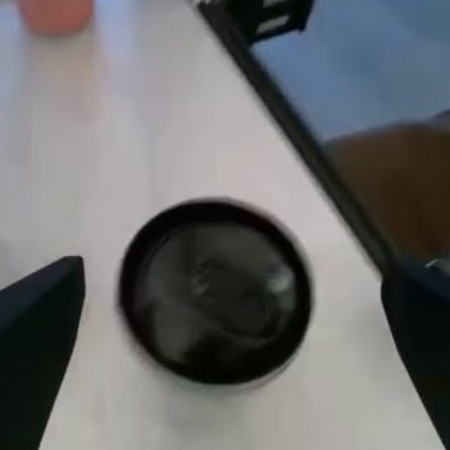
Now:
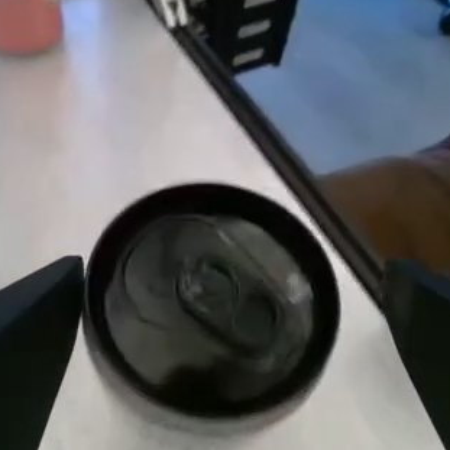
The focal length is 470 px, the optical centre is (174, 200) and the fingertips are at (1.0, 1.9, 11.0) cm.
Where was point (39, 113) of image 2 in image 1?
[74, 88]
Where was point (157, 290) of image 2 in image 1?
[173, 286]
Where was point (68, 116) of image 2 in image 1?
[100, 93]
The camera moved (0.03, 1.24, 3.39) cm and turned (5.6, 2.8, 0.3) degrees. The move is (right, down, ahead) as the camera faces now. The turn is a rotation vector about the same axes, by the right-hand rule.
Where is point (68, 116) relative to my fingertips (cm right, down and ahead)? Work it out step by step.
Match in image 1: (100, 93)
Lens distortion: small
Corrected for the turn = (100, 93) rotated by (-5.6, -2.8, -0.3) degrees = (77, 140)
Disparity in y = 140 - 116 = 24 px
Pixels from centre = 140 - 200 = -60 px
Depth = (focal length * move down - pixels from centre * move ahead) / disparity = (470 * 1.24 - (-60) * 3.39) / 24 = (582.8 - (-203.4)) / 24 = 786.2 / 24 = 32.8 cm
Right of the camera = (x - centre x) * depth / focal length = (68 - 174) * 32.8 / 470 = -7.4 cm
Down from the camera = (y - centre y) * depth / focal length = (116 - 200) * 32.8 / 470 = -5.9 cm
From the fingertips = (right, down, depth) - fingertips = (-7.4, -5.9, 32.8) - (1.0, 1.9, 11.0) = (-8.4, -7.8, 21.8) cm
Between the fingers? no
